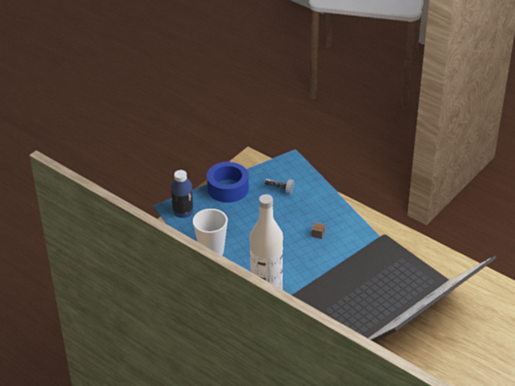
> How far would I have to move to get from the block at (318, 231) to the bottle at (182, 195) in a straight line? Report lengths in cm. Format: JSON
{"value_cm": 36}
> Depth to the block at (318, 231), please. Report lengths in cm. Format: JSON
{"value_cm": 295}
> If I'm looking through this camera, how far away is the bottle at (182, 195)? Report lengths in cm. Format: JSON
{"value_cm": 298}
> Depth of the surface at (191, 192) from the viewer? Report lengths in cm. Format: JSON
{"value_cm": 300}
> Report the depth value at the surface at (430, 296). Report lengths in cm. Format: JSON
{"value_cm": 272}
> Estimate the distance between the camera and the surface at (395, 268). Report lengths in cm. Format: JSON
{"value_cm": 287}
